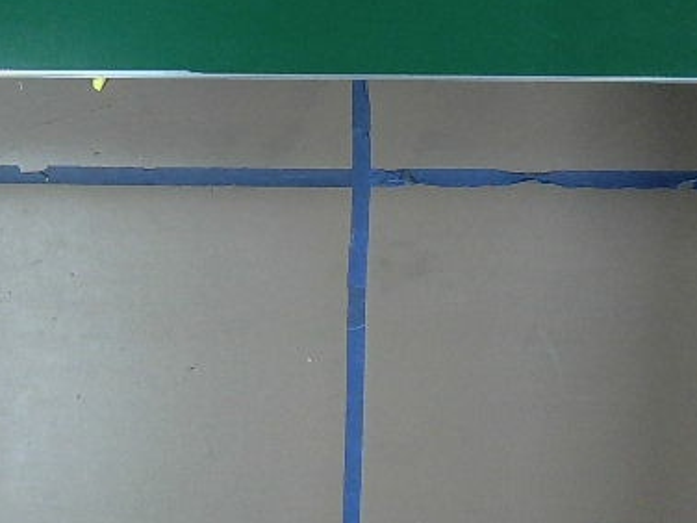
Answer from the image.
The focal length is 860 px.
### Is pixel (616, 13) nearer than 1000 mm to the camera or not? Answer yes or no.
Yes

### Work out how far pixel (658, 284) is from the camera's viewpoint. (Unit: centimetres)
50.3 cm

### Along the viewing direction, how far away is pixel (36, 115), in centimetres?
46.1 cm

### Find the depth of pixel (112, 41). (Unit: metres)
0.383 m

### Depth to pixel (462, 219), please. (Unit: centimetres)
48.9 cm

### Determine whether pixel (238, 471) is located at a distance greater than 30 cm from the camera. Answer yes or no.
Yes

